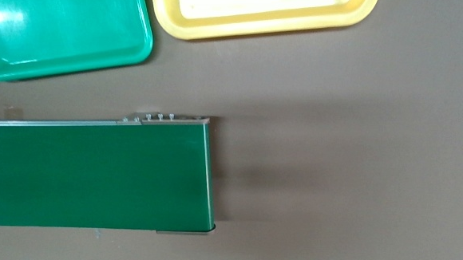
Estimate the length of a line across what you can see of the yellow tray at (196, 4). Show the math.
Real size ≈ 25.9 cm
Edge pixels: (154, 5), (373, 5)
Size in the image = 373 - 154 = 219 px
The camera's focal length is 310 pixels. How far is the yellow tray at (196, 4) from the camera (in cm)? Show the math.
Depth = focal length * real size / size in the image = 310 * 25.9 / 219 = 36.7 cm
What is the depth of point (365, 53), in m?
0.396
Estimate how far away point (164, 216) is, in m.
0.421
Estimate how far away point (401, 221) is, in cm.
47.5
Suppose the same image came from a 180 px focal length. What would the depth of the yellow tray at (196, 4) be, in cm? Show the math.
Depth = focal length * real size / size in the image = 180 * 25.9 / 219 = 21.3 cm
